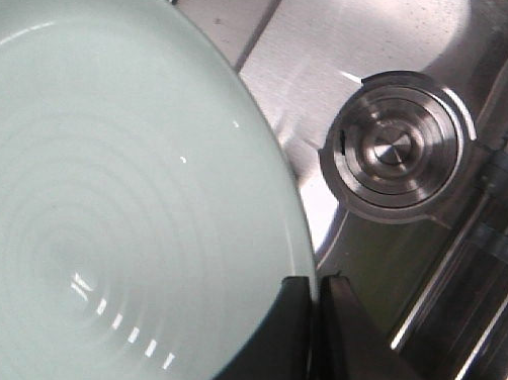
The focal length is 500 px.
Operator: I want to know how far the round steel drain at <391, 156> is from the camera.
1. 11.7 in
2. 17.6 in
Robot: 2.
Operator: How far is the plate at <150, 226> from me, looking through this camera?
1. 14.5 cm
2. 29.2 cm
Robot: 1.
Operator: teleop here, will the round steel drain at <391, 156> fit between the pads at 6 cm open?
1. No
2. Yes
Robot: 1.
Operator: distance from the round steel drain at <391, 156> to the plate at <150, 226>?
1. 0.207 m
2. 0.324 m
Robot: 2.
